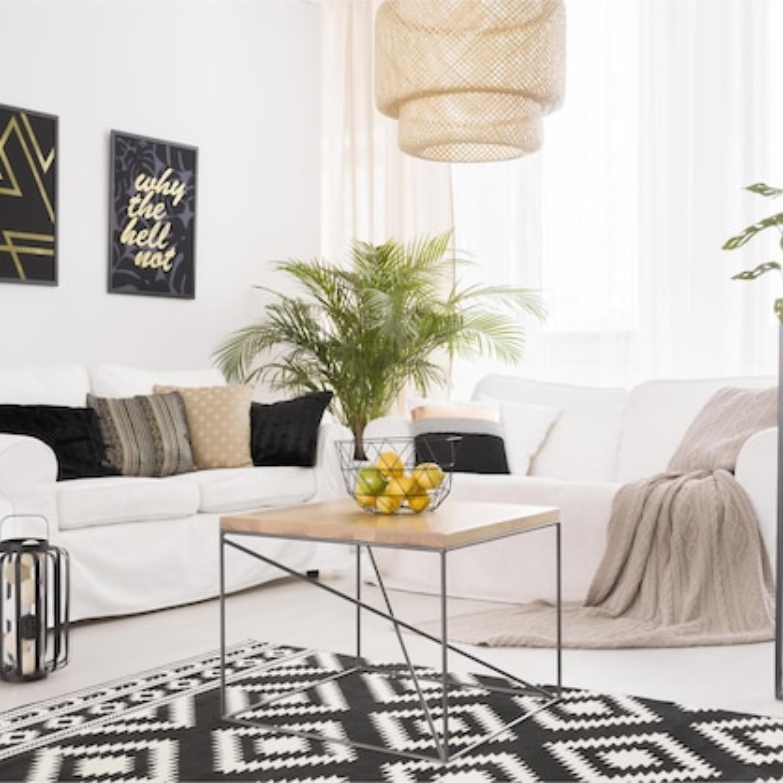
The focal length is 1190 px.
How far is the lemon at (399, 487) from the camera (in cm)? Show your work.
Edge pixels: (384, 493), (419, 488)
Actual size ~ 8.3 cm
Size in pixels = sqrt((419 - 384)**2 + (493 - 488)**2) = 35 px
Distance from the camera = focal length * actual size / size in pixels = 1190 * 8.3 / 35 = 282.2 cm
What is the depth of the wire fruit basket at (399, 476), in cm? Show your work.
Edge pixels: (341, 476), (450, 476)
Actual size ~ 25.7 cm
Size in pixels = 450 - 341 = 109 px
Distance from the camera = focal length * actual size / size in pixels = 1190 * 25.7 / 109 = 280.6 cm
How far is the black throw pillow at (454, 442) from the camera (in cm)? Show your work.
Edge pixels: (413, 445), (506, 449)
Actual size ~ 37.0 cm
Size in pixels = sqrt((506 - 413)**2 + (449 - 445)**2) = 93 px
Distance from the camera = focal length * actual size / size in pixels = 1190 * 37.0 / 93 = 473.4 cm
